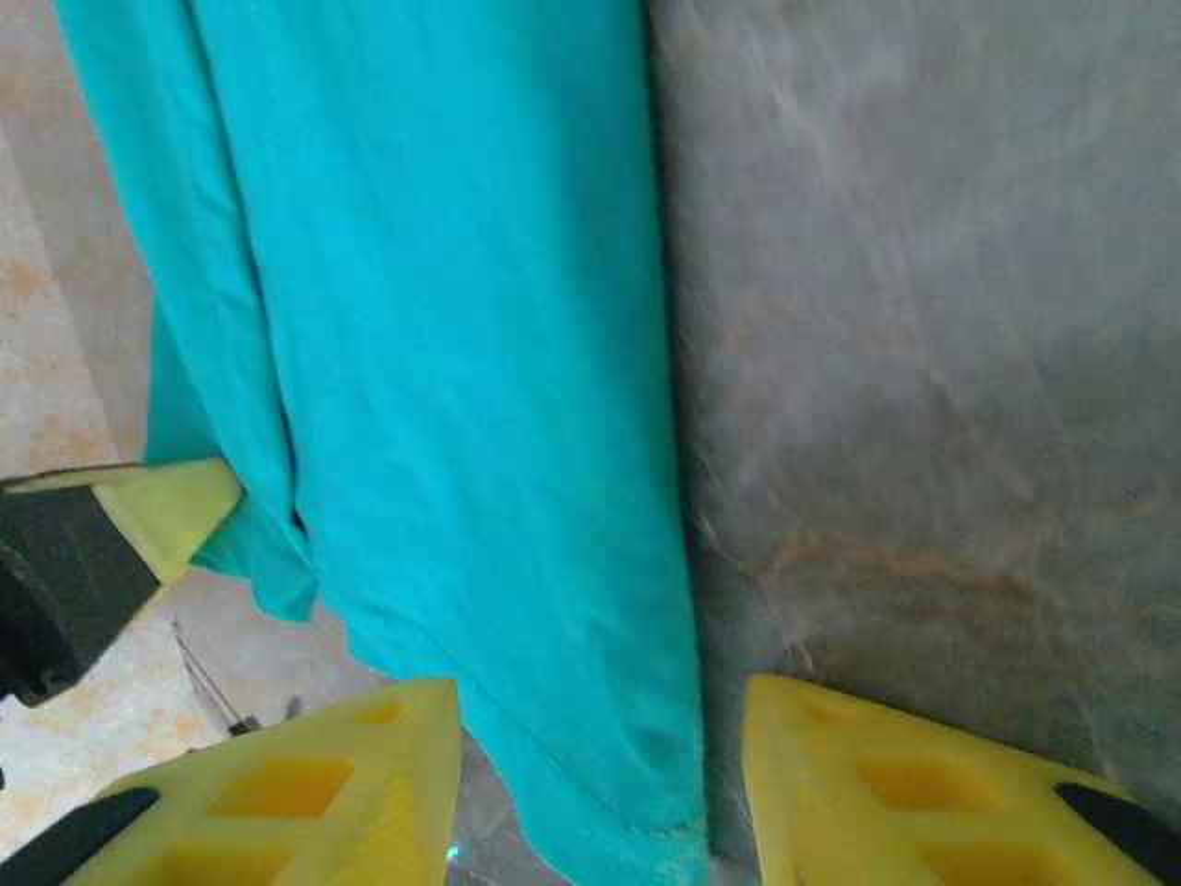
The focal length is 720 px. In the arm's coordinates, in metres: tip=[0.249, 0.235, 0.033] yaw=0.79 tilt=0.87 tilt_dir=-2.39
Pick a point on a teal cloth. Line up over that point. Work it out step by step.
Teal cloth: at (392, 202)
Going straight down, the gripper lands at: (656, 673)
Error right in the image ≈ -0.056 m
Error up in the image ≈ 0.058 m
Image right, in the arm's axes = (cos(yaw), sin(yaw)) = (cos(0.79), sin(0.79)) = (0.704, 0.710)
Image up, in the arm's axes = (-sin(yaw), cos(yaw)) = (-0.710, 0.704)
Move = error right · image right + error up · image up = -0.056 · (0.704, 0.710) + 0.058 · (-0.710, 0.704) = (-0.081, 0.001) m
Goal = tip + move = (0.249, 0.235) + (-0.081, 0.001) = (0.168, 0.236) m
Length of the move = √((-0.081)² + 0.001²) = 0.081 m
Already lined up (within 0.02 m)? 0.081 ≥ 0.02, so no
